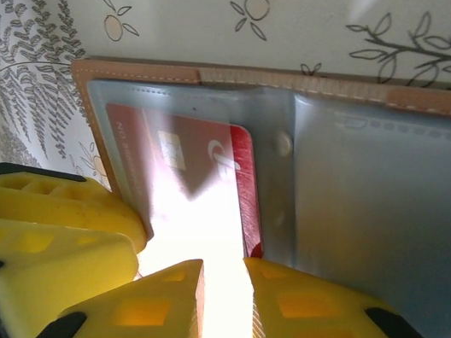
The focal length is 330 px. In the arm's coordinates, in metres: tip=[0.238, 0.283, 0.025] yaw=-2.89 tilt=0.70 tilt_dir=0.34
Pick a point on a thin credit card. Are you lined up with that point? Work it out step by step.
Thin credit card: pixel (188, 166)
Where the gripper would land if it went straight down: (245, 253)
Gap right in the image ≈ -0.019 m
Gap up in the image ≈ 0.025 m
Image right, in the arm's axes = (cos(yaw), sin(yaw)) = (cos(-2.89), sin(-2.89)) = (-0.969, -0.249)
Image up, in the arm's axes = (-sin(yaw), cos(yaw)) = (0.249, -0.969)
Move = gap right · image right + gap up · image up = -0.019 · (-0.969, -0.249) + 0.025 · (0.249, -0.969) = (0.025, -0.019) m
Target = tip + move = (0.238, 0.283) + (0.025, -0.019) = (0.263, 0.264) m
Length of the move = √(0.025² + (-0.019)²) = 0.031 m
Lined up (within 0.02 m)? 0.031 ≥ 0.02, so no
